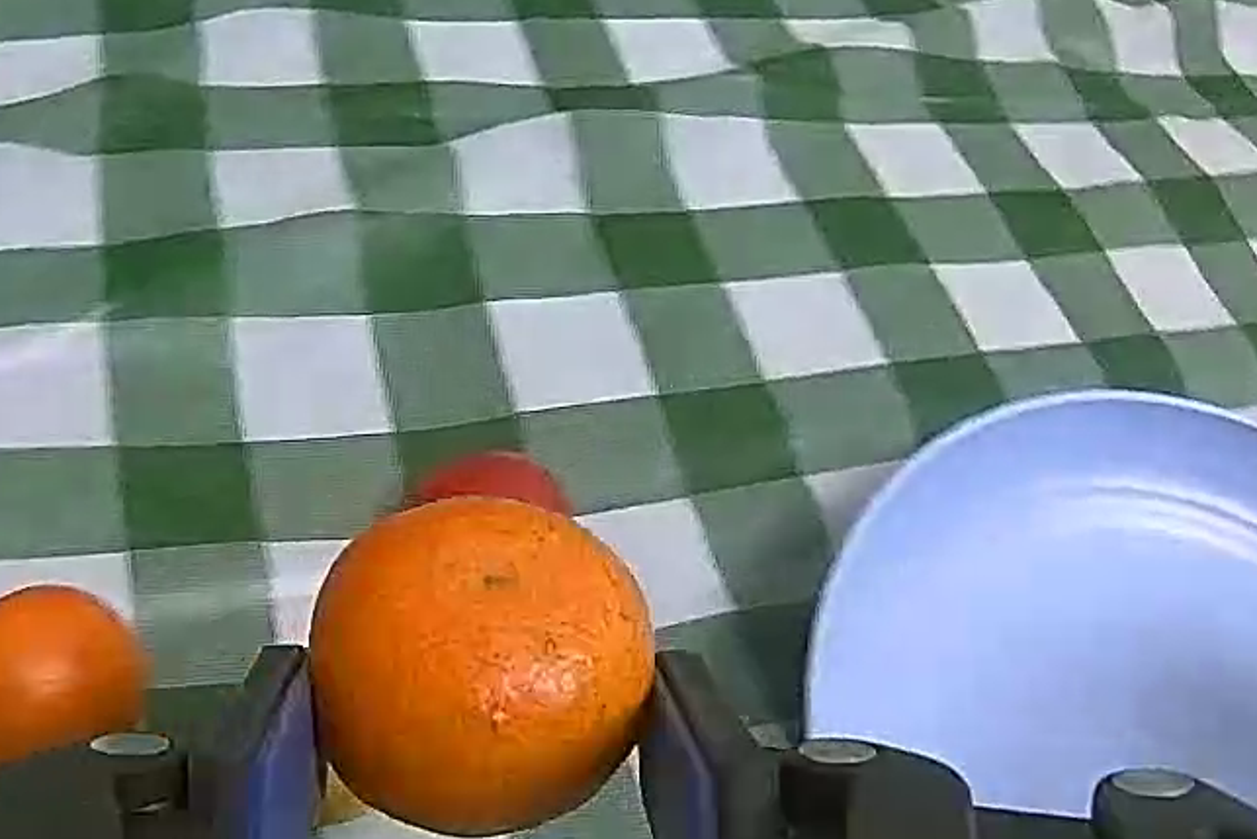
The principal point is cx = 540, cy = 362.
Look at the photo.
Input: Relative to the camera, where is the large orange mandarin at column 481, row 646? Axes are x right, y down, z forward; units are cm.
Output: (-0.1, 3.0, 13.7)
